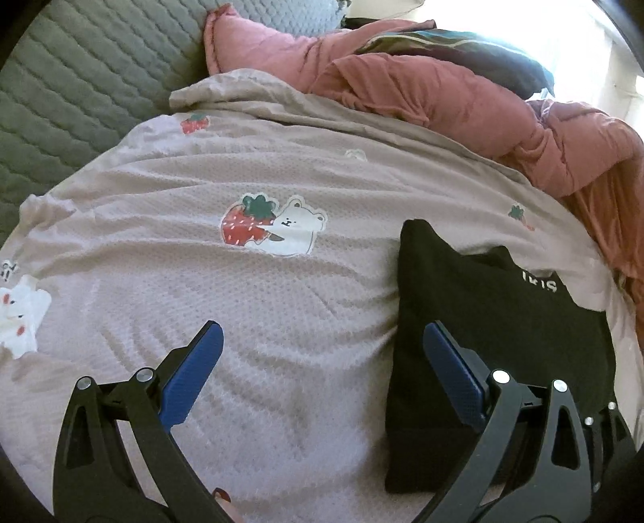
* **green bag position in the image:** Not in the image.
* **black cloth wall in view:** N.
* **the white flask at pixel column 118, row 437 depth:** White flask not visible.
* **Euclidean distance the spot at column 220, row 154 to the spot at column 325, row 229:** 16.3 centimeters.
